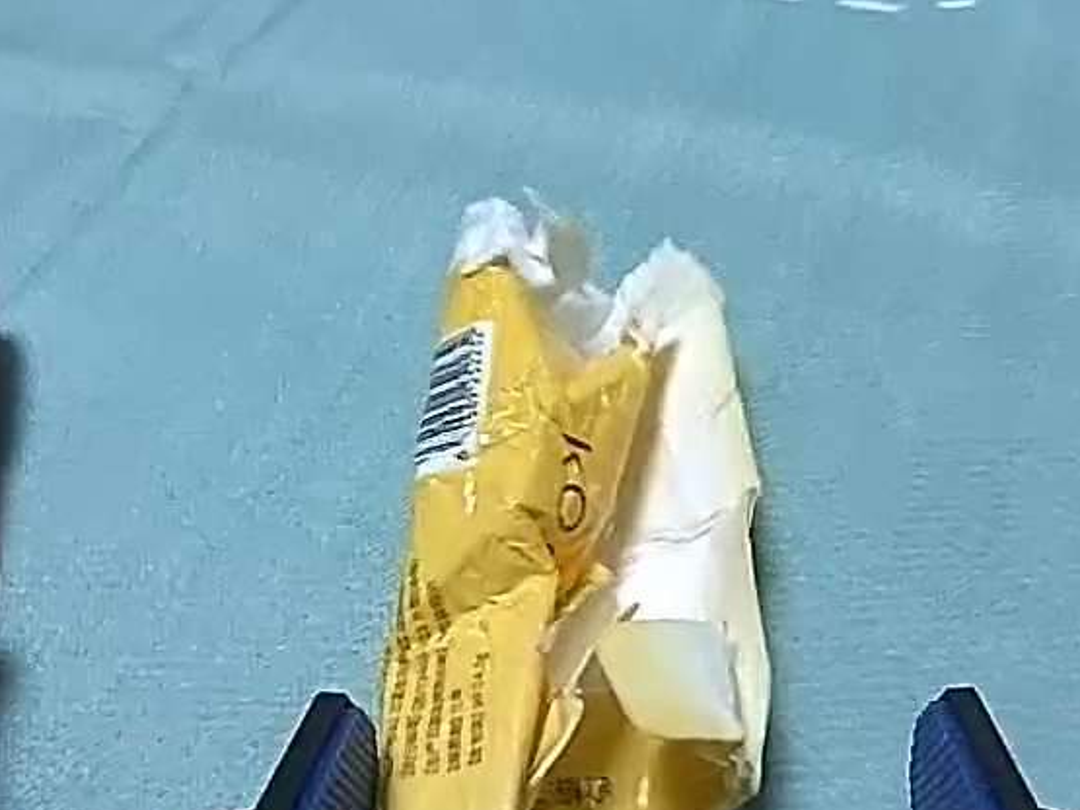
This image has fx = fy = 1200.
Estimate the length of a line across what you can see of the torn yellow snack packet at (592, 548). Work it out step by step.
True size ≈ 3.8 cm
Opposite edges: (412, 529), (752, 566)
Size in pixels = √((752 - 412)² + (566 - 529)²) = 342 px
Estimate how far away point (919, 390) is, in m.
0.17
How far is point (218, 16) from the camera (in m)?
0.24
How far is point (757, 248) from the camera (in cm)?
18.6
